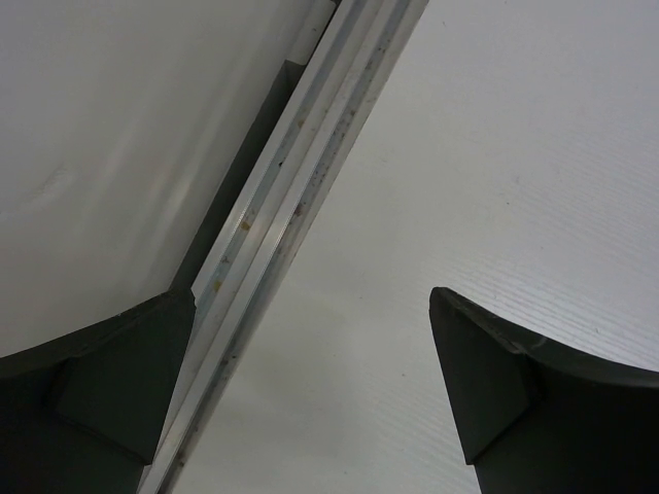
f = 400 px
depth at point (142, 465): 0.108m
distance from camera to point (419, 128): 0.260m
est. distance point (419, 128) to point (447, 313): 0.166m
nearer item, point (312, 238) vs point (447, 313): point (447, 313)
nearer of point (350, 290) and point (576, 388): point (576, 388)
range to point (29, 415): 0.067m
Distance (point (350, 290), point (576, 388)): 0.180m
